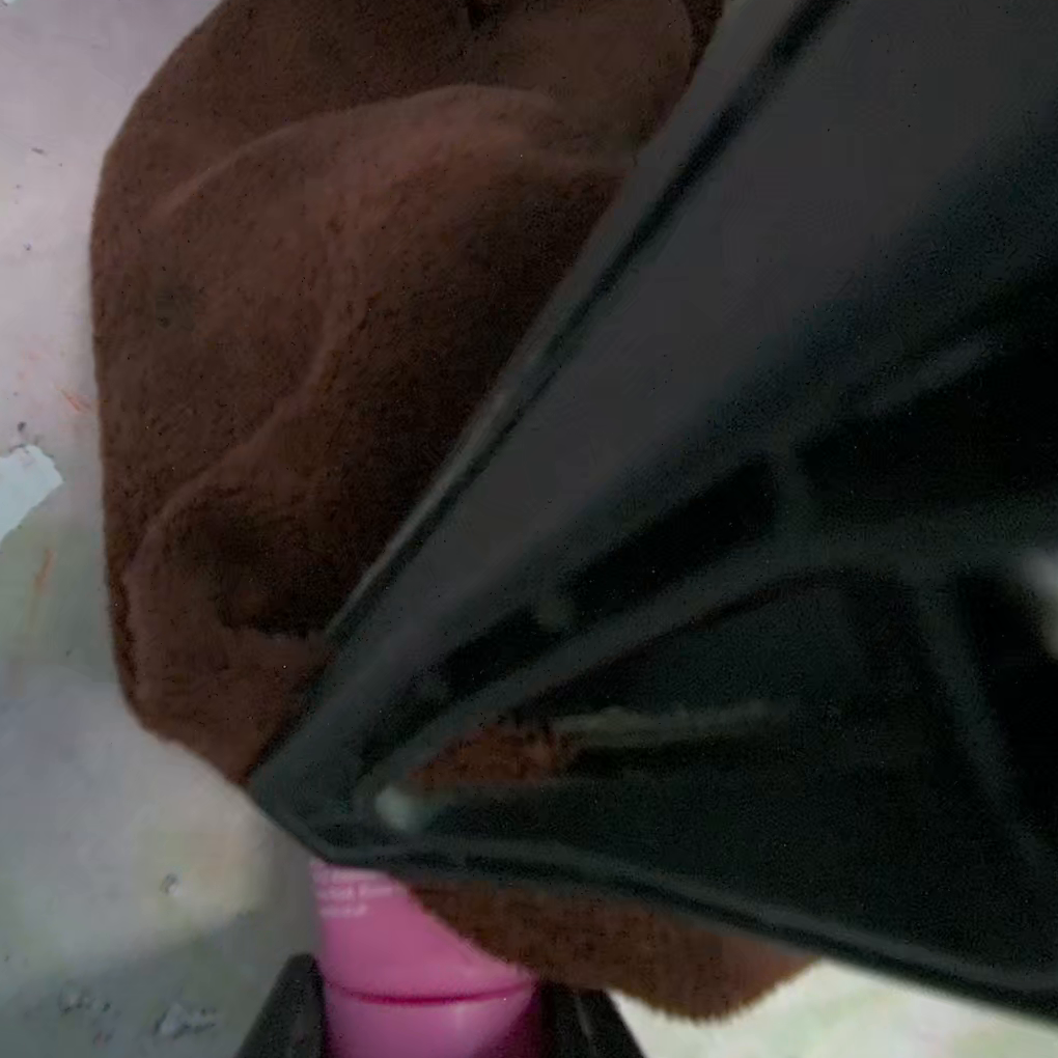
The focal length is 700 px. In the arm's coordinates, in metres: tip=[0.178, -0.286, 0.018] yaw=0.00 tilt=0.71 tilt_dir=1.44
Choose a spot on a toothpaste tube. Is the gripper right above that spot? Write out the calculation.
Toothpaste tube: pixel (426, 1045)
Going straight down, the gripper lands at: (436, 959)
Error right in the image ~ -0.003 m
Error up in the image ~ -0.005 m
Image right, in the arm's axes = (cos(yaw), sin(yaw)) = (cos(0.00), sin(0.00)) = (1.000, 0.000)
Image up, in the arm's axes = (-sin(yaw), cos(yaw)) = (0.000, 1.000)
Move = error right * image right + error up * image up = -0.003 * (1.000, 0.000) + (-0.005) * (0.000, 1.000) = (-0.003, -0.005) m
New position = tip + move = (0.178, -0.286) + (-0.003, -0.005) = (0.175, -0.291) m
Distance to move = sqrt((-0.003)**2 + (-0.005)**2) = 0.006 m
Lined up (within 0.02 m)? 0.006 < 0.02, so yes
